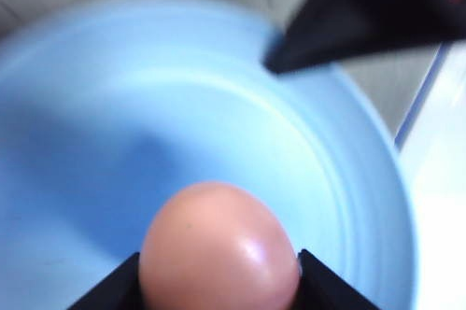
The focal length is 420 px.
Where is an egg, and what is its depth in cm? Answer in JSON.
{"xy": [218, 265], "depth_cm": 9.8}
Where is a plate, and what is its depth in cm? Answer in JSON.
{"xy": [120, 102], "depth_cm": 20.6}
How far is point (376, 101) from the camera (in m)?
0.30
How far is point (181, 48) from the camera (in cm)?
21.4
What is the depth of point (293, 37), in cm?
17.0
